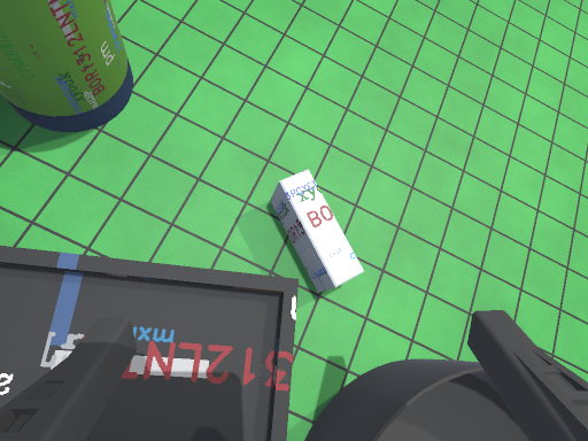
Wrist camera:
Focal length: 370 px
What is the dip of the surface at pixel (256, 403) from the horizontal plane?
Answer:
Approx. 0°
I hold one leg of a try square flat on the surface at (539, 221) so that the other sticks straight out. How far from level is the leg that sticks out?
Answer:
Approx. 90°
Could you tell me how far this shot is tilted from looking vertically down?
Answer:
Approx. 20°
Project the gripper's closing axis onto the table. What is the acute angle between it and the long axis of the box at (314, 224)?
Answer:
Approx. 63°
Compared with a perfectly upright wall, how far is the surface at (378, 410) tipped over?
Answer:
Approx. 1°
